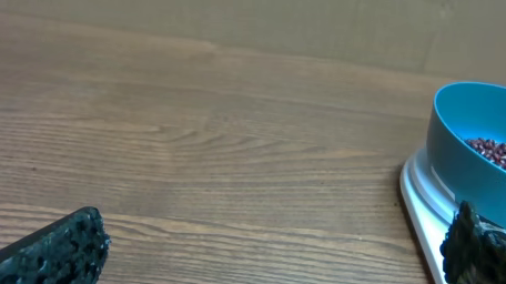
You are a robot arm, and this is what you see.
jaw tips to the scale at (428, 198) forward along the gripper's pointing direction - 18 centimetres
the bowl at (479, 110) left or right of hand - right
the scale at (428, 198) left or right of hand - right
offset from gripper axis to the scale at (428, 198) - 13 centimetres to the right, 14 centimetres down
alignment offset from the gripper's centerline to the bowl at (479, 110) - 21 centimetres to the right, 10 centimetres down
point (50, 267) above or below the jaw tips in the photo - below
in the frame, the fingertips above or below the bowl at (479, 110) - below
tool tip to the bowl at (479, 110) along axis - 27 centimetres
